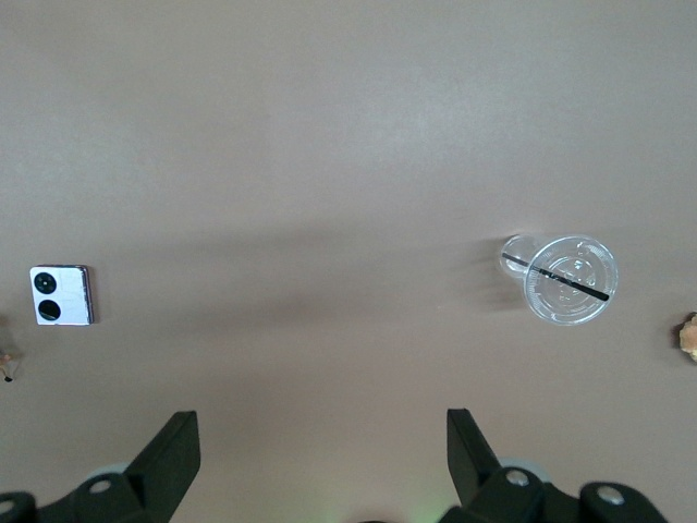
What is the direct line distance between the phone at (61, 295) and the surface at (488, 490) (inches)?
25.8 inches
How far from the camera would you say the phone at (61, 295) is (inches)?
23.1 inches
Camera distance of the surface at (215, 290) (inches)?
23.4 inches
